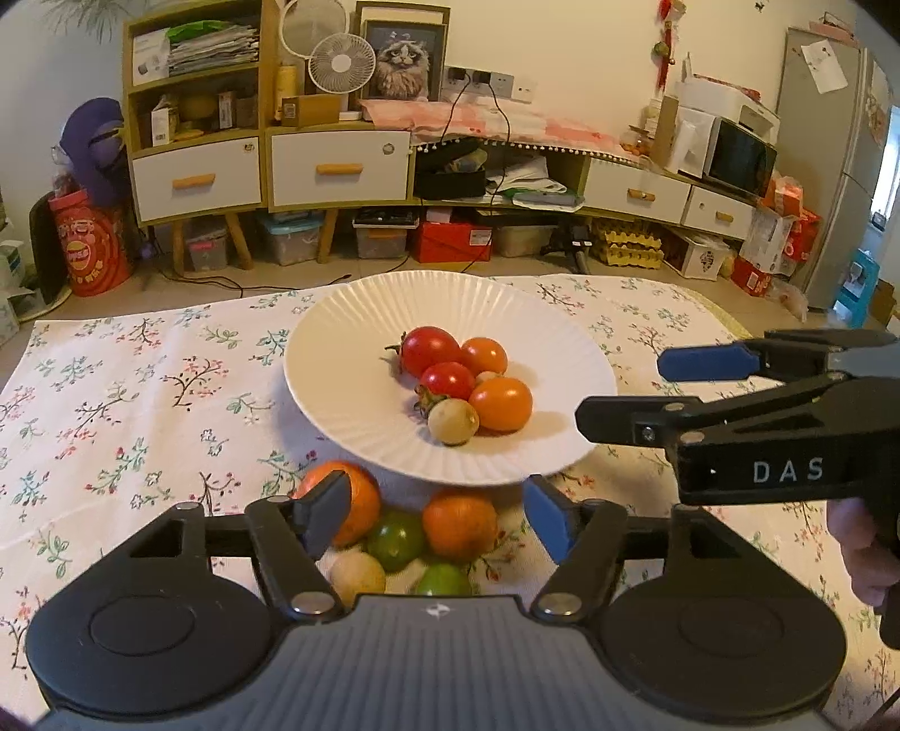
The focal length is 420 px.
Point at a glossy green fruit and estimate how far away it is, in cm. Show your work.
Location: (397, 540)
Endpoints: (379, 520), (417, 558)
Apparent size = √((417 − 379)² + (558 − 520)²) = 54 px
True size ≈ 2.6 cm
Depth = focal length × true size ÷ apparent size = 420 × 2.6 ÷ 54 = 20.2 cm
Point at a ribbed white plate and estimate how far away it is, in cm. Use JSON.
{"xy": [349, 315], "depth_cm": 29.4}
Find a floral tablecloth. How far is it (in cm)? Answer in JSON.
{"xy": [141, 394], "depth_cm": 25.6}
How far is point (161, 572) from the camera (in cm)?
5.9
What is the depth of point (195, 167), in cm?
84.2
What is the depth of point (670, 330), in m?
0.392
